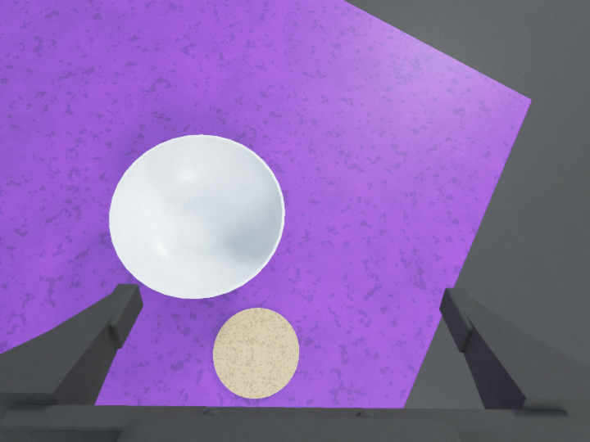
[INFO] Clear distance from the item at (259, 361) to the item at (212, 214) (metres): 0.044
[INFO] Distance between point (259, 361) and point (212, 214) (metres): 0.193
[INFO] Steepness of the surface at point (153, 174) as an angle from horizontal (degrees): 57
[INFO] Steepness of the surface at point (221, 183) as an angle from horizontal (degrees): 33
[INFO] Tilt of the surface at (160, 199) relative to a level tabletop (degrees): 38
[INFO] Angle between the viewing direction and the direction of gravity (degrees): 17
